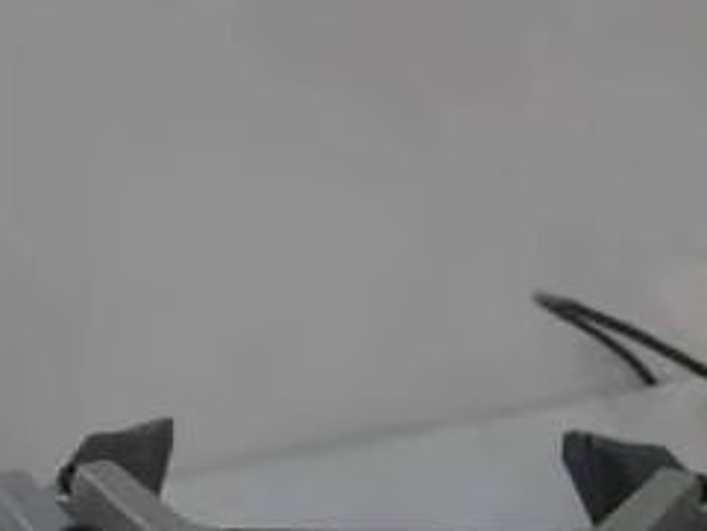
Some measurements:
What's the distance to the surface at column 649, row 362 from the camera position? 708 mm
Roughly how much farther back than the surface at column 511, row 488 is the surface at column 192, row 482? 97 mm
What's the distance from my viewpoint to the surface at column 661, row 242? 685 mm
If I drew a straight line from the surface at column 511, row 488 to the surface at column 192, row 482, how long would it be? 242 mm
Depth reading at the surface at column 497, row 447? 678 mm
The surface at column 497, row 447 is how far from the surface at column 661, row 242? 184 mm
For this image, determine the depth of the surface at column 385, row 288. 698 mm
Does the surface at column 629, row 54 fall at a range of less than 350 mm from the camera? no
